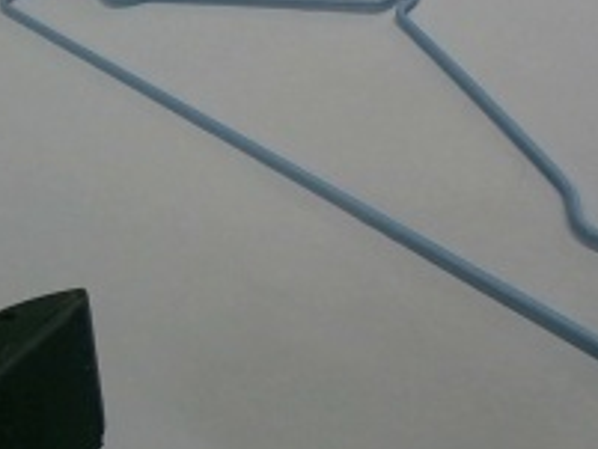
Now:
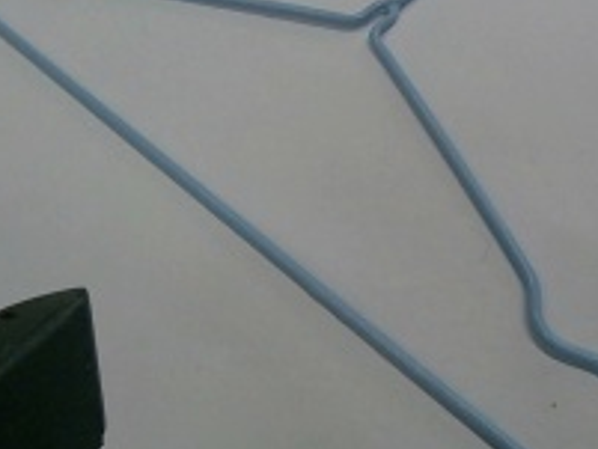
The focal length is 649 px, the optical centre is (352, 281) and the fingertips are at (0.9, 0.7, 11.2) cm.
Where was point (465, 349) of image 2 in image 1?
[514, 252]
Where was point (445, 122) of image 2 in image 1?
[472, 75]
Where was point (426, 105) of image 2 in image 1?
[454, 62]
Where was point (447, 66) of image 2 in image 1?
[469, 32]
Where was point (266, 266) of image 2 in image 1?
[319, 202]
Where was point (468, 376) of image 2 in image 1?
[519, 274]
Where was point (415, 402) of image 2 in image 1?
[471, 301]
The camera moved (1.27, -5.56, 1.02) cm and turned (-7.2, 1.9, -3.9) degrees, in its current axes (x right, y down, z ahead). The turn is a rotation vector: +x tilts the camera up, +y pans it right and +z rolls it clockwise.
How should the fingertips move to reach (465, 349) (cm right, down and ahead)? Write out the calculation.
In image 1: (514, 252)
Lens distortion: small
Corrected for the turn = (514, 252) rotated by (7.2, -1.9, 3.9) degrees = (498, 180)
Parallax in y = 180 − 349 = -169 px
Pixels from centre = 180 − 281 = -101 px
Depth = (focal length × move down − pixels from centre × move ahead) / parallax = (649 × (-5.56) − (-101) × 1.02) / (-169) = (-3608.44 − (-103.02)) / (-169) = -3505.42 / (-169) = 20.7 cm
Right of the camera = (x − centre x) × depth / focal length = (465 − 352) × 20.7 / 649 = 3.6 cm
Down from the camera = (y − centre y) × depth / focal length = (349 − 281) × 20.7 / 649 = 2.2 cm
Offset = (right, down, depth) − fingertips = (3.6, 2.2, 20.7) − (0.9, 0.7, 11.2) = (2.7, 1.5, 9.5) cm
Between the fingers? no
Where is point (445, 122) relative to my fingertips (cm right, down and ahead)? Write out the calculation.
In image 1: (472, 75)
Lens distortion: small
Corrected for the turn = (472, 75) rotated by (7.2, -1.9, 3.9) degrees = (472, -9)
Parallax in y = -9 − 122 = -131 px
Pixels from centre = -9 − 281 = -290 px
Depth = (focal length × move down − pixels from centre × move ahead) / parallax = (649 × (-5.56) − (-290) × 1.02) / (-131) = (-3608.44 − (-295.8)) / (-131) = -3312.64 / (-131) = 25.3 cm
Right of the camera = (x − centre x) × depth / focal length = (445 − 352) × 25.3 / 649 = 3.6 cm
Down from the camera = (y − centre y) × depth / focal length = (122 − 281) × 25.3 / 649 = -6.2 cm
Offset = (right, down, depth) − fingertips = (3.6, -6.2, 25.3) − (0.9, 0.7, 11.2) = (2.7, -6.9, 14.1) cm
Between the fingers? no
